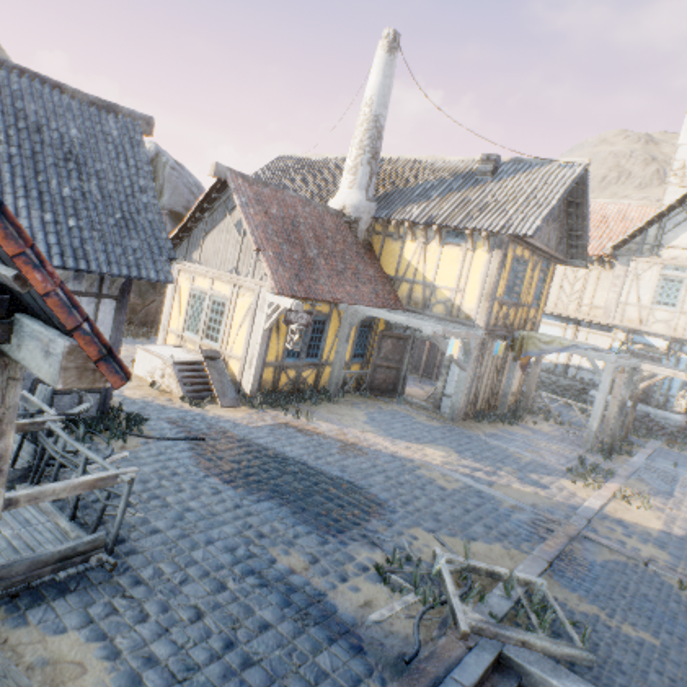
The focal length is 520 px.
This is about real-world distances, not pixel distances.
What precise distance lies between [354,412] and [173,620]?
33.1 feet

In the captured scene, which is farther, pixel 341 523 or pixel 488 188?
pixel 488 188

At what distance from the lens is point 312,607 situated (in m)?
6.11

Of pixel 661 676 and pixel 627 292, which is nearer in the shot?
pixel 661 676

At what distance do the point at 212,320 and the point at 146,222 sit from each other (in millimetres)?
5255

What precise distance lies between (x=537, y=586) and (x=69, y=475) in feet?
22.2

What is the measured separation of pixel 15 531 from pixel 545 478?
1148cm

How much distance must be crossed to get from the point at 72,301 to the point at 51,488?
346 cm

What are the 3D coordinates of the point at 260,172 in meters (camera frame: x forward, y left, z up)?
(23.83, 3.99, 8.11)

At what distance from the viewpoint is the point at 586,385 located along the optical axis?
26630 millimetres

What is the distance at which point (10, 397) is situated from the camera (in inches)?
122

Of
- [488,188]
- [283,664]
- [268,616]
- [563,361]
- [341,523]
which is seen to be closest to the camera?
[283,664]

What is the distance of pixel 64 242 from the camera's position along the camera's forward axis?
756 cm

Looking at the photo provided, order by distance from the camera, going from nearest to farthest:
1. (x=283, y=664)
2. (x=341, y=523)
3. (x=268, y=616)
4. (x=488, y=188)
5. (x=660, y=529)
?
(x=283, y=664) < (x=268, y=616) < (x=341, y=523) < (x=660, y=529) < (x=488, y=188)

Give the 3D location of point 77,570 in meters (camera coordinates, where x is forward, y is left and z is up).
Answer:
(5.36, 2.84, -2.40)

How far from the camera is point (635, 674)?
6.74 m

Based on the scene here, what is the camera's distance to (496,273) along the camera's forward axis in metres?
16.5

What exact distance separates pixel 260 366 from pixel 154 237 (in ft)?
16.2

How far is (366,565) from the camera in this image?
288 inches

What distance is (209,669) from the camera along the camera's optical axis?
190 inches

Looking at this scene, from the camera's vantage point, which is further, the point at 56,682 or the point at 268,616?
the point at 268,616

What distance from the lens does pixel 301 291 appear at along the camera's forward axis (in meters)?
13.5

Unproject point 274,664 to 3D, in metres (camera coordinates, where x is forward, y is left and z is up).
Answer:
(5.12, 0.69, -3.04)
